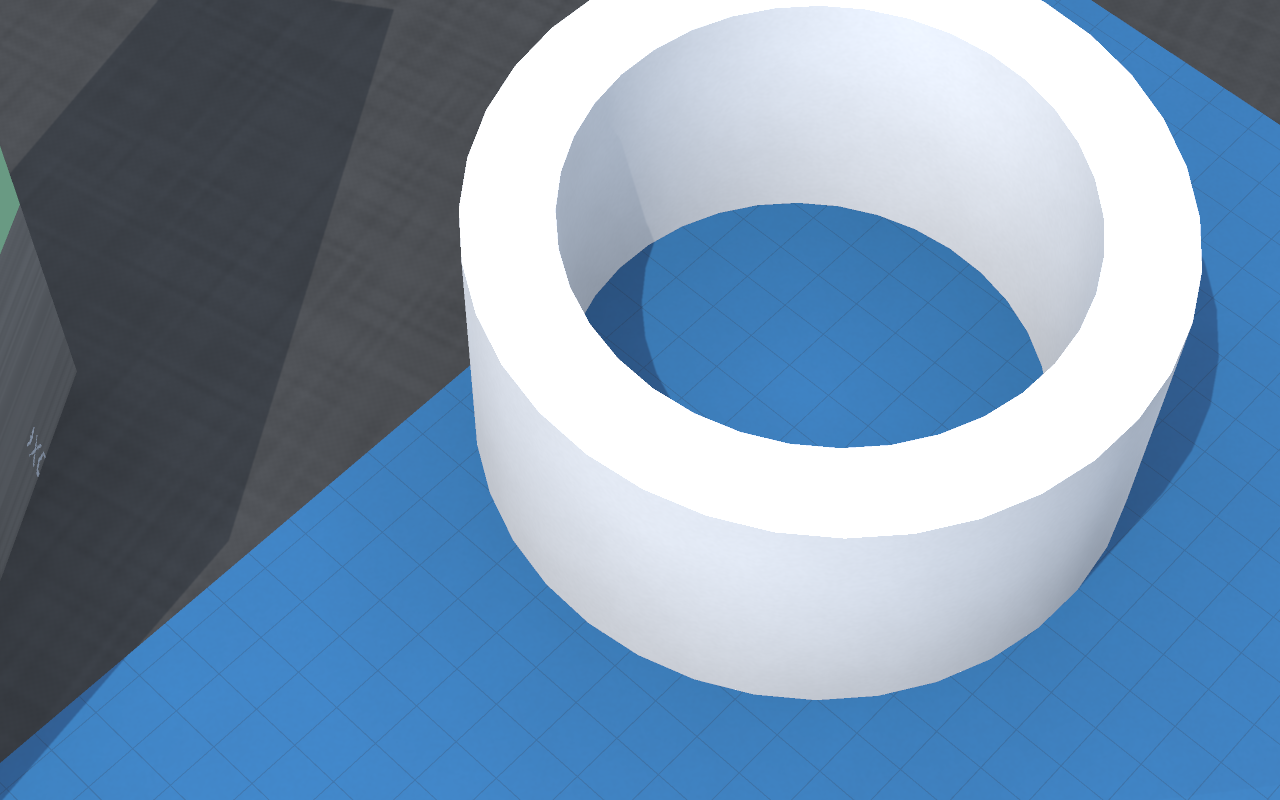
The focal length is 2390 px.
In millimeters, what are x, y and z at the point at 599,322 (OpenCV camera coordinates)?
(-6, -12, 379)

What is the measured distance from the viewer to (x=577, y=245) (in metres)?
0.361

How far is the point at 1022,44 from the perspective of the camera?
0.348 m

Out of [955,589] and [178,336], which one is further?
[178,336]

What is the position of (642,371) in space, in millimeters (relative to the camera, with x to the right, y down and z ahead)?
(0, -4, 375)

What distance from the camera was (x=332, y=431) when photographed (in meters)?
0.369

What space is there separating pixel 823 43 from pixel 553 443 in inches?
3.25

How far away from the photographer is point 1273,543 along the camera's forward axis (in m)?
0.360

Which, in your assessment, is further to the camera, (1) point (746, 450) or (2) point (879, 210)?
(2) point (879, 210)

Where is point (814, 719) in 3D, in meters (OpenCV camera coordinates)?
(0.025, 0.046, 0.343)

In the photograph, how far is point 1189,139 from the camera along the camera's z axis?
15.78 inches

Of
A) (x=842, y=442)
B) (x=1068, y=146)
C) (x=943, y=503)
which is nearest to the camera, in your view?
(x=943, y=503)

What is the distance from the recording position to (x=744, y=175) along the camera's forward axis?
15.13 inches

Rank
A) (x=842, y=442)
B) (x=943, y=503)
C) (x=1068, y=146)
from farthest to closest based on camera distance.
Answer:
(x=842, y=442) > (x=1068, y=146) > (x=943, y=503)

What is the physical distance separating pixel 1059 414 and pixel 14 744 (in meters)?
0.154

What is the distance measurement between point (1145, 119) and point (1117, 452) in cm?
5.3

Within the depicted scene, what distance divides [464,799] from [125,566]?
6.4 centimetres

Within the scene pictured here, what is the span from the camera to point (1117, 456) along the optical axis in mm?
319

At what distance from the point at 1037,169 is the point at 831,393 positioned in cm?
4.8

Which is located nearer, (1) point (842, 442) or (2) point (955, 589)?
(2) point (955, 589)

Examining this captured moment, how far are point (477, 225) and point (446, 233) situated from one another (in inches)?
2.36

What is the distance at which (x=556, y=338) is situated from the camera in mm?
320

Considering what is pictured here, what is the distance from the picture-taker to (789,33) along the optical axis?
0.357 m
